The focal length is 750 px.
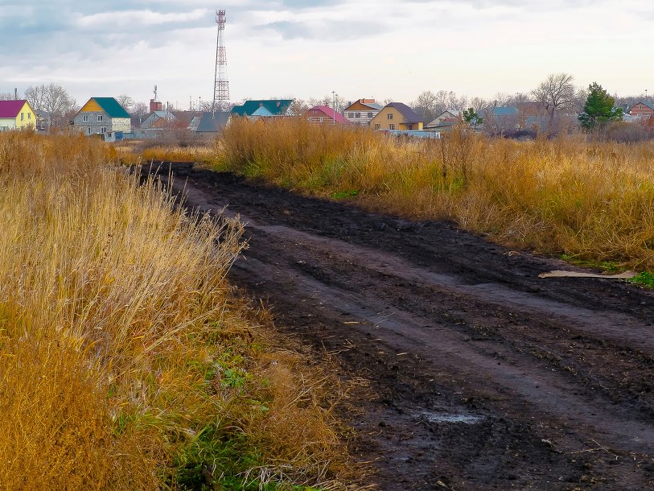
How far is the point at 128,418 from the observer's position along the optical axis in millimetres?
3788

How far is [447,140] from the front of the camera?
1413 centimetres

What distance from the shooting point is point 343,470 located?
390cm

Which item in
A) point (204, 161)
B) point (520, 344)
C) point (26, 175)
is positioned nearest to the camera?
point (520, 344)

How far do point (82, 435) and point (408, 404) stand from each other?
2239mm

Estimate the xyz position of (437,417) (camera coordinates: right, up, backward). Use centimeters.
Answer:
(68, -106, -461)

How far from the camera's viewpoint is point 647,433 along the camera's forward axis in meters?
4.23

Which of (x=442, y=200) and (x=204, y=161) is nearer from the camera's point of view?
(x=442, y=200)

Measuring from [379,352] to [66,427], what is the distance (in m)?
2.99

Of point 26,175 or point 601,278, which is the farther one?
point 26,175

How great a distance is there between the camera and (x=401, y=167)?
49.9ft

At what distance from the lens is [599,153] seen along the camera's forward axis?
1428 cm

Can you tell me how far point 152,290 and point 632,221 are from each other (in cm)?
667

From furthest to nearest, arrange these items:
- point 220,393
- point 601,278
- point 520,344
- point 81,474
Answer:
1. point 601,278
2. point 520,344
3. point 220,393
4. point 81,474

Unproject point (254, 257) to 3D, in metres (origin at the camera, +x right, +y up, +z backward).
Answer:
(-0.94, -0.15, -9.71)

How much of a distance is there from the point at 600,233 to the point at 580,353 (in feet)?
14.4

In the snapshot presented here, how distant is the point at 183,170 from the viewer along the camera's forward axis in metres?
25.7

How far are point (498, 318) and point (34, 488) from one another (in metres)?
4.61

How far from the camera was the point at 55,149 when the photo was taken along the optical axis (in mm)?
16317

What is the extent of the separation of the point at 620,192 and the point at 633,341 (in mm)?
4783

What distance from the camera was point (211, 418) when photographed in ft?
14.2

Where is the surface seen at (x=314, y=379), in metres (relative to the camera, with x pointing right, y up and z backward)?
(-0.08, -0.94, -5.25)

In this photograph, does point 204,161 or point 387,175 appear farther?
point 204,161
